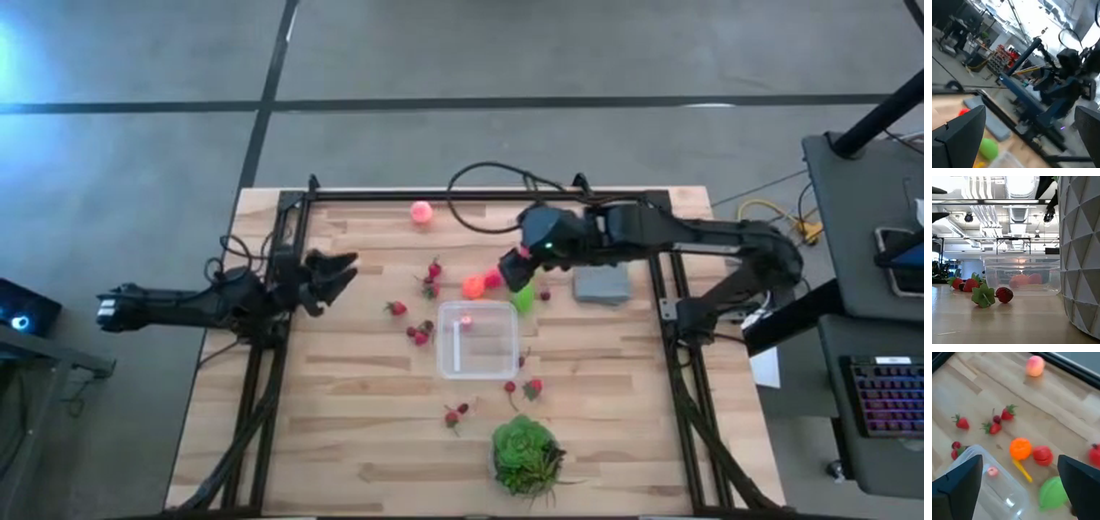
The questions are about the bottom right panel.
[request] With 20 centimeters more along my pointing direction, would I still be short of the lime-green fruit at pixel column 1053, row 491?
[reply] no
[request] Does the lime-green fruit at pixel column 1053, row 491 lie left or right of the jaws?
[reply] right
